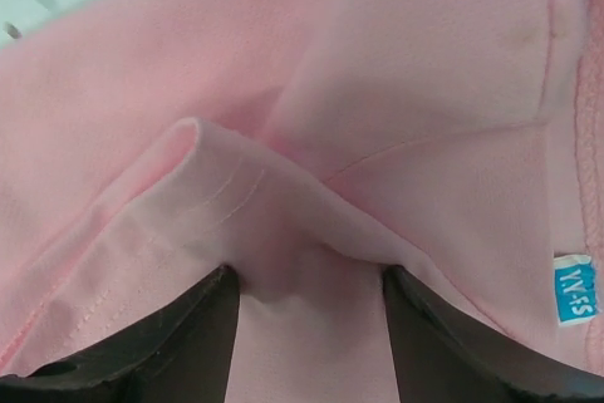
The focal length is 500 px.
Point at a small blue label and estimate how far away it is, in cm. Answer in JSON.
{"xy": [575, 275], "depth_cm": 14.4}
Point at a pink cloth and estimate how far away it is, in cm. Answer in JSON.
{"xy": [349, 91], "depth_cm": 12.8}
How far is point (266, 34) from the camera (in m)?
0.128
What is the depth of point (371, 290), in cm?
14.9
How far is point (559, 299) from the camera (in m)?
0.147
